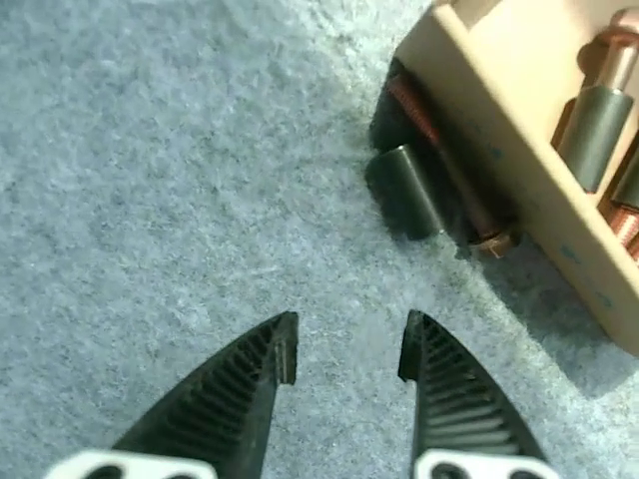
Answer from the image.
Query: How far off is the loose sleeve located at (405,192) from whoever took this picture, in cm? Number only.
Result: 15.9
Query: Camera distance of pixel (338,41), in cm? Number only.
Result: 16.2
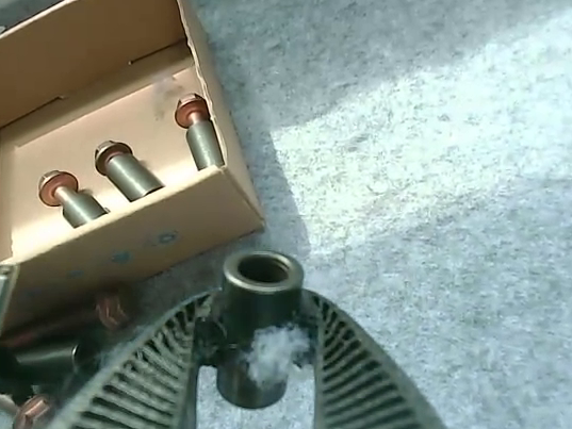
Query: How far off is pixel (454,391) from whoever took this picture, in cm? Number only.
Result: 17.2
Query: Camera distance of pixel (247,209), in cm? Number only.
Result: 20.7
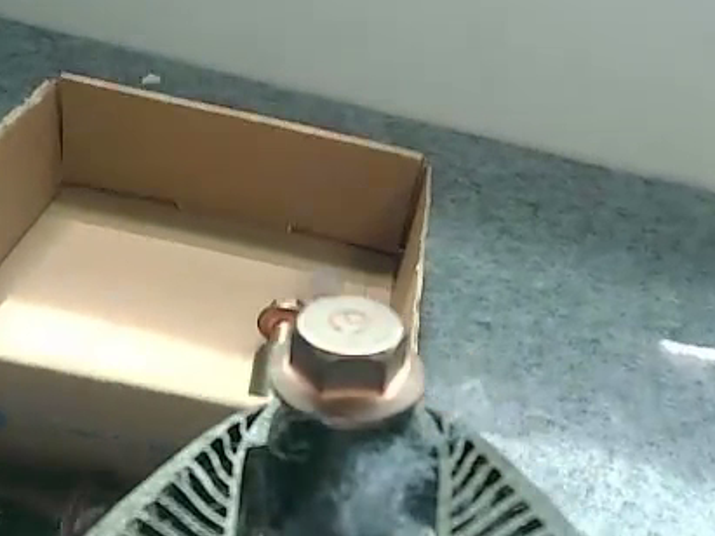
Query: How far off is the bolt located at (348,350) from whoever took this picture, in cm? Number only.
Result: 9.7
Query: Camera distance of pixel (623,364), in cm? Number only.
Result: 31.9
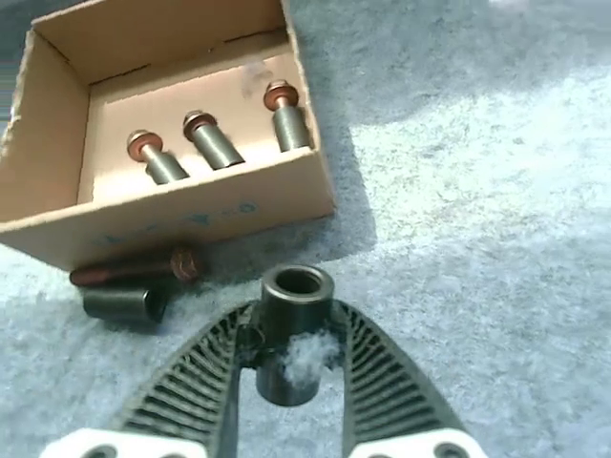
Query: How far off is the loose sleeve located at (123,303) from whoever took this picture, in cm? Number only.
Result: 20.1
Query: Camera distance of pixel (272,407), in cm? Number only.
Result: 18.1
